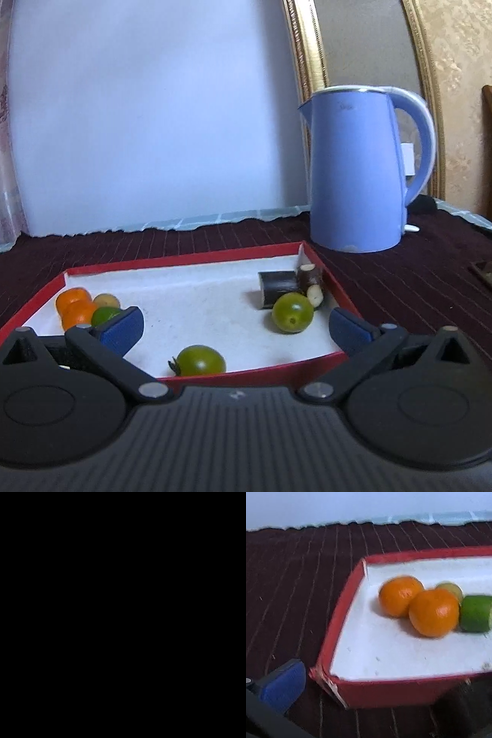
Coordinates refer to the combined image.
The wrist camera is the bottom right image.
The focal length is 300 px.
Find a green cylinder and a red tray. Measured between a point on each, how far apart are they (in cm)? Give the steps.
Green cylinder: at (477, 613), depth ≈ 23.4 cm
Red tray: at (339, 620), depth ≈ 23.5 cm
Difference in the image plane ≈ 11.0 cm
Depth difference = 23.5 − 23.4 = 0.1 cm
Distance = √(difference in the image plane² + depth difference²) = √(11.0² + 0.1²) = 11.0 cm
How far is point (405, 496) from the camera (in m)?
0.875
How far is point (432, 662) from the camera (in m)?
0.221
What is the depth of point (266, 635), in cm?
27.0
